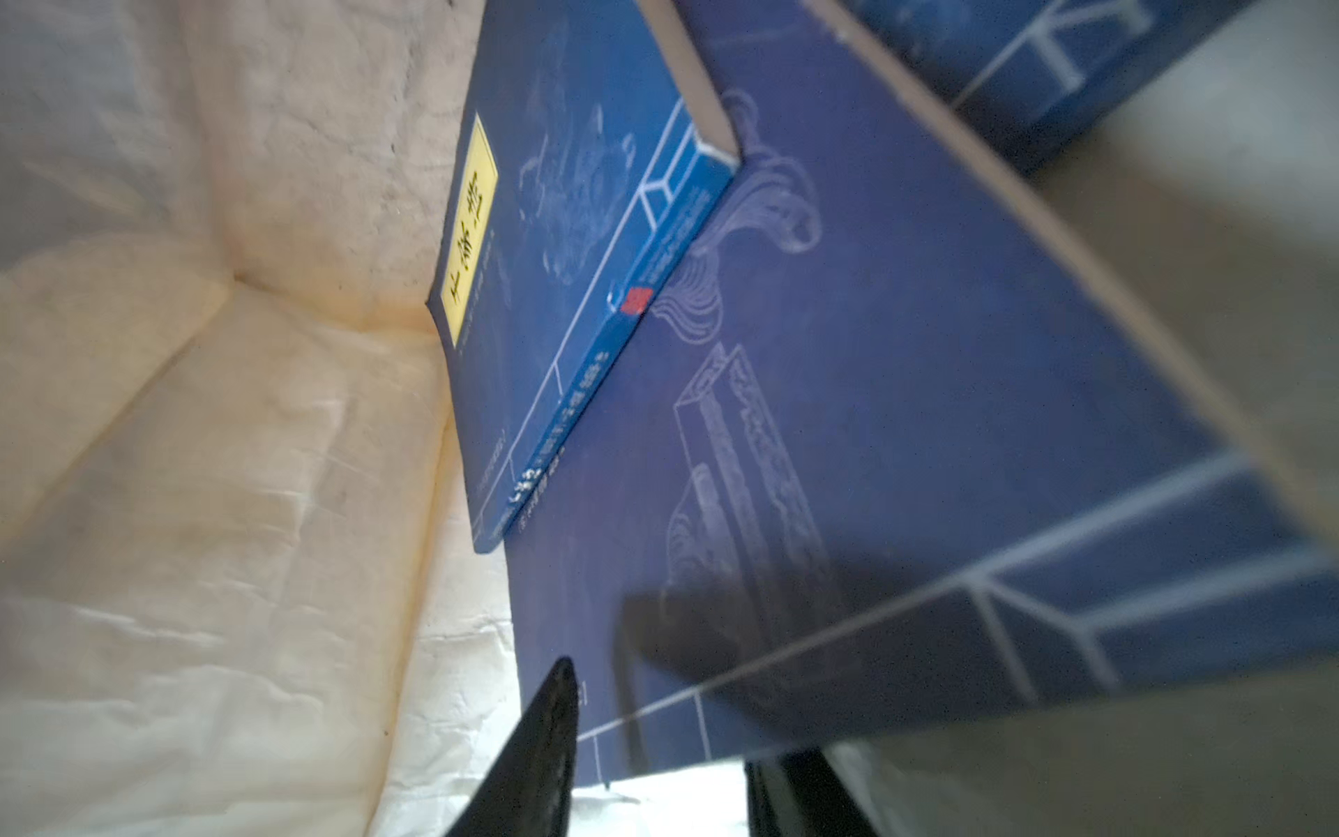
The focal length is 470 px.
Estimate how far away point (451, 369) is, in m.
0.204
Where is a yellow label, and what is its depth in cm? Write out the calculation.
Pixel: (481, 167)
Opposite edges: (449, 328), (487, 140)
Apparent size = √((487 - 449)² + (328 - 140)²) = 192 px
Real size ≈ 7.1 cm
Distance = focal length × real size / apparent size = 470 × 7.1 / 192 = 17.4 cm
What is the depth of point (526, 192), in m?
0.134
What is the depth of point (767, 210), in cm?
6.9
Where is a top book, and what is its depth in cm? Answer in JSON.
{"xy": [597, 152], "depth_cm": 9.9}
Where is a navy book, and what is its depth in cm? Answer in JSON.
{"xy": [830, 425], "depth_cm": 6.3}
